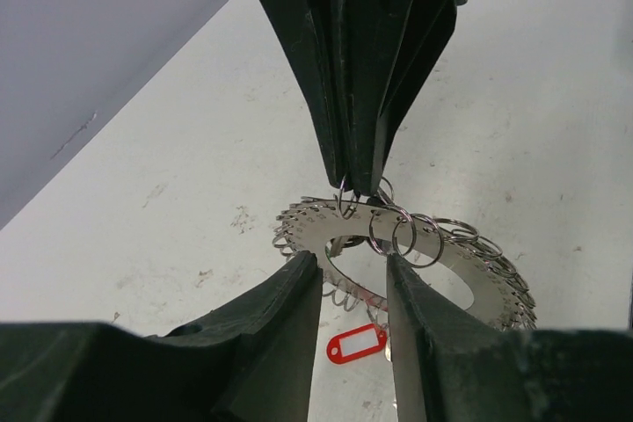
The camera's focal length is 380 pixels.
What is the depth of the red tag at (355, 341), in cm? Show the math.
Physical size: about 2.2 cm
Edges: (351, 329), (361, 357)
Size in the image = sqrt((361 - 351)^2 + (357 - 329)^2) = 30 px
Depth = focal length * physical size / size in the image = 380 * 2.2 / 30 = 27.9 cm
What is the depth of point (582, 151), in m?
0.344
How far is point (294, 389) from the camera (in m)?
0.099
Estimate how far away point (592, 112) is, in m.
0.367
